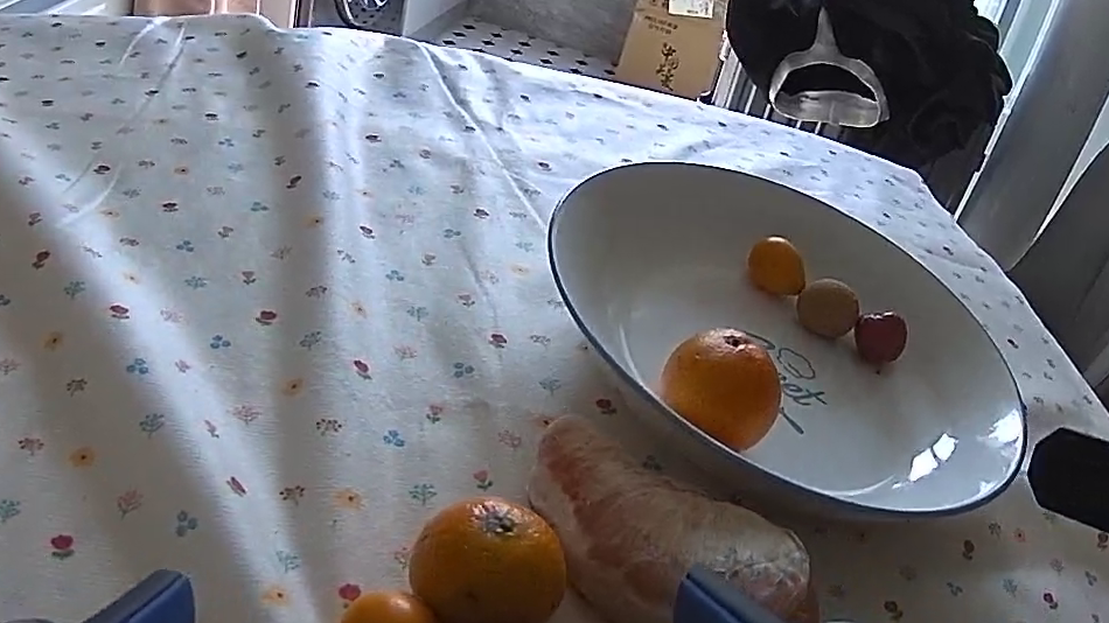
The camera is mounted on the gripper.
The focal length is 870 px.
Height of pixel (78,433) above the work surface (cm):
0
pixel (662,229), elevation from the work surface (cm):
2
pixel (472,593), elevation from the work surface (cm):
2
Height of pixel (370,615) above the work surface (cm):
2
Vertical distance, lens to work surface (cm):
20
